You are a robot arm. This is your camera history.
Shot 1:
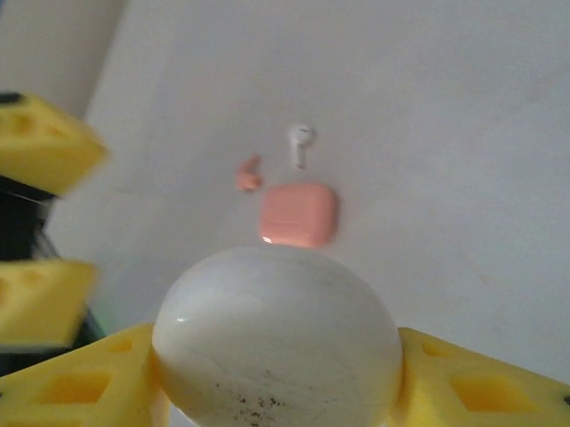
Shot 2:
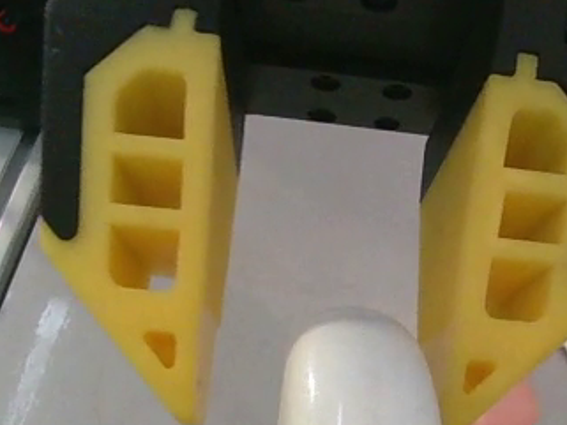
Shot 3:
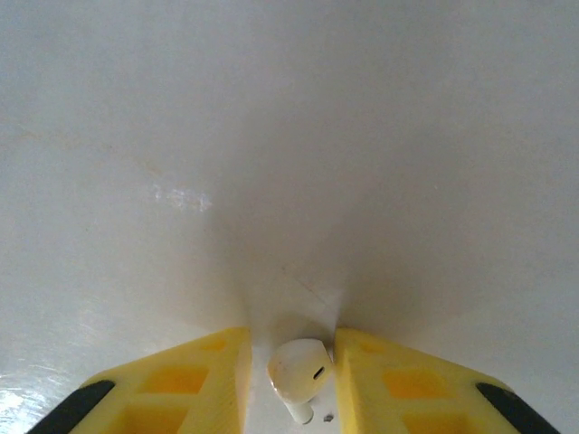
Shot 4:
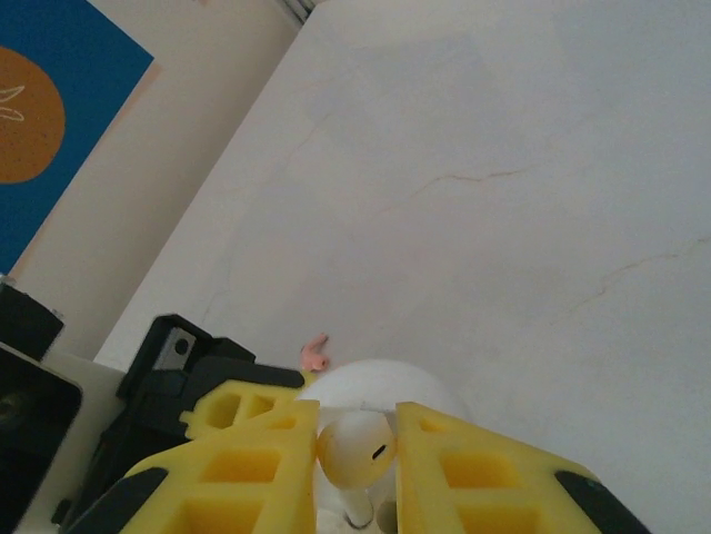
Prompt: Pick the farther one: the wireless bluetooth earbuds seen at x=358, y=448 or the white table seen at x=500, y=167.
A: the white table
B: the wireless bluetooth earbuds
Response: A

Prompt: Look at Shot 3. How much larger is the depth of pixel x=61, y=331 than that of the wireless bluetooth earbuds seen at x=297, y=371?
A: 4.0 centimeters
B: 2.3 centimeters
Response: B

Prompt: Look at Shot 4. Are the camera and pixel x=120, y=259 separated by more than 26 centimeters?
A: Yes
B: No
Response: A

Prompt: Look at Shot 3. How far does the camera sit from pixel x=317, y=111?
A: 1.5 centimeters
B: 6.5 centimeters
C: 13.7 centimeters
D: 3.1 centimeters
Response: B

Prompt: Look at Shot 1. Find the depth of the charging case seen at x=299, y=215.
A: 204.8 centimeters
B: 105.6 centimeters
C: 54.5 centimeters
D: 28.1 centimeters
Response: D

